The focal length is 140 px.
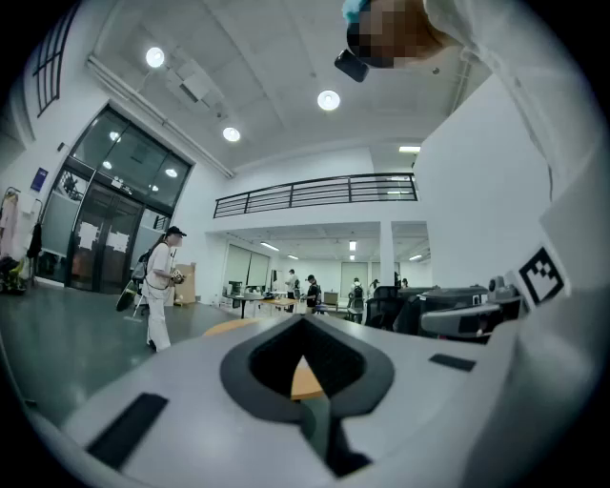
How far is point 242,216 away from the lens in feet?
12.457

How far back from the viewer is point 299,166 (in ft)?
12.799

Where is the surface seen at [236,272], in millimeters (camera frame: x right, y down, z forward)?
(-2746, 1140, 5553)

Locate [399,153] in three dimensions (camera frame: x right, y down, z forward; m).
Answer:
(3.303, -3.119, 3.922)

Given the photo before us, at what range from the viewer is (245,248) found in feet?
19.845

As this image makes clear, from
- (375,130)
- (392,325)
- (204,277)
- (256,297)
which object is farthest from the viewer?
(204,277)

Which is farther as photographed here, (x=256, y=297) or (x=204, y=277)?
(x=204, y=277)

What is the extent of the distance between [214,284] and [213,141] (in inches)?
191.03

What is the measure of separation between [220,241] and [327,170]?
167.67 inches

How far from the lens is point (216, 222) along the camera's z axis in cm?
412.2

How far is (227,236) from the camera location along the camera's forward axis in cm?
502.8

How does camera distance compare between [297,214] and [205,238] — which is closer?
[297,214]

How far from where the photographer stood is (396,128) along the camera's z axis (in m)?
3.003

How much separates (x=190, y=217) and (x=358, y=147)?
5.377 m

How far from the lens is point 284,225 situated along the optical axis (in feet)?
10.778

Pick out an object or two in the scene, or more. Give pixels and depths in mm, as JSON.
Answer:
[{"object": "table", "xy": [303, 377], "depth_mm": 448}]

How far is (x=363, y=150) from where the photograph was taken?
3.434m

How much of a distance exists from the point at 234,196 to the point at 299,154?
2.442m
